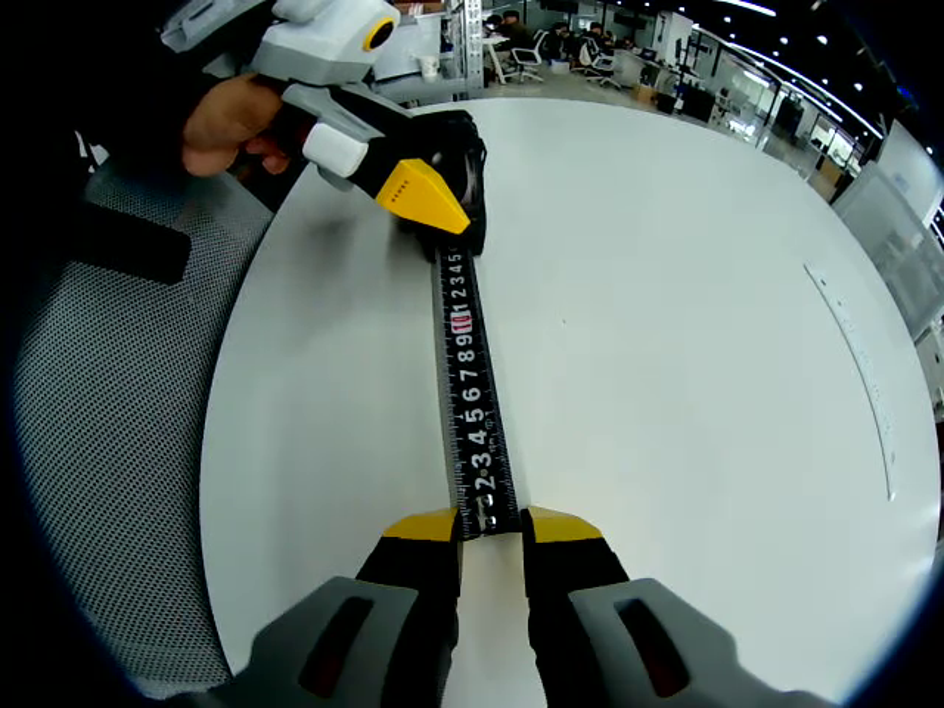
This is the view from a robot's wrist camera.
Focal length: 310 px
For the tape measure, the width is 0.9 in.
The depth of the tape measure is 5.0 in.
